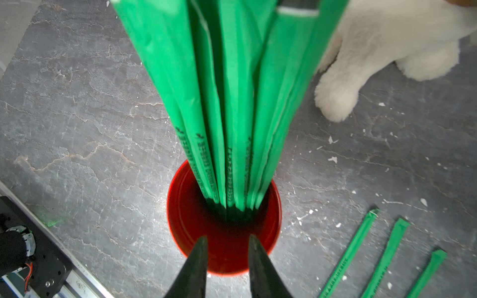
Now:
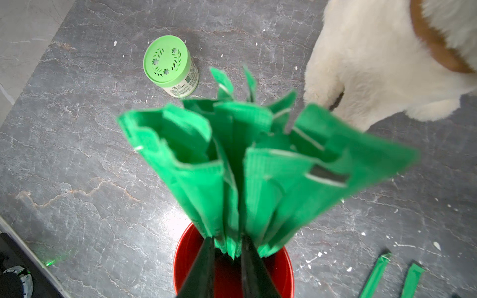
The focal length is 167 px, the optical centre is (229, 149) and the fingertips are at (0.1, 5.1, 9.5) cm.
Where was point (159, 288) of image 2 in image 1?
[156, 245]
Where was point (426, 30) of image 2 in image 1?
out of view
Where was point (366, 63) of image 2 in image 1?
[365, 5]
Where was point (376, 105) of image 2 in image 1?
[373, 51]
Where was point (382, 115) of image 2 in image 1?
[379, 64]
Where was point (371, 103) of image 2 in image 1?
[368, 50]
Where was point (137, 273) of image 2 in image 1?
[134, 231]
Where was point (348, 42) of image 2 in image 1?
out of view
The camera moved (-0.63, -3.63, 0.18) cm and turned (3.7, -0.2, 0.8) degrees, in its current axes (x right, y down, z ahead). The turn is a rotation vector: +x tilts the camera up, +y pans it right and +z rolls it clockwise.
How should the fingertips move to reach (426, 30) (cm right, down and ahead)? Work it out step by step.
Same point in image 1: out of view, so can't triangulate
Depth: about 11.5 cm
Right of the camera: about 13.6 cm
Down from the camera: about -7.6 cm
From the fingertips = (right, down, depth) - fingertips = (13.6, -7.6, 11.5) - (0.1, 5.1, 9.5) = (13.5, -12.7, 2.0) cm
Between the fingers? no
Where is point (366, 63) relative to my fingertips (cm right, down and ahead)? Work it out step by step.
Same point in image 1: (365, 5)
Lens distortion: small
Corrected for the turn = (365, 5) rotated by (-3.7, 0.2, -0.8) degrees = (357, 21)
Disparity in y = 21 - 63 = -42 px
Pixels from centre = 21 - 149 = -128 px
Depth = (focal length * move down - pixels from centre * move ahead) / disparity = (167 * (-3.63) - (-128) * 0.18) / (-42) = (-606.21 - (-23.04)) / (-42) = -583.17 / (-42) = 13.9 cm
Right of the camera: about 11.4 cm
Down from the camera: about -6.7 cm
From the fingertips = (right, down, depth) - fingertips = (11.4, -6.7, 13.9) - (0.1, 5.1, 9.5) = (11.3, -11.8, 4.4) cm
Between the fingers? no
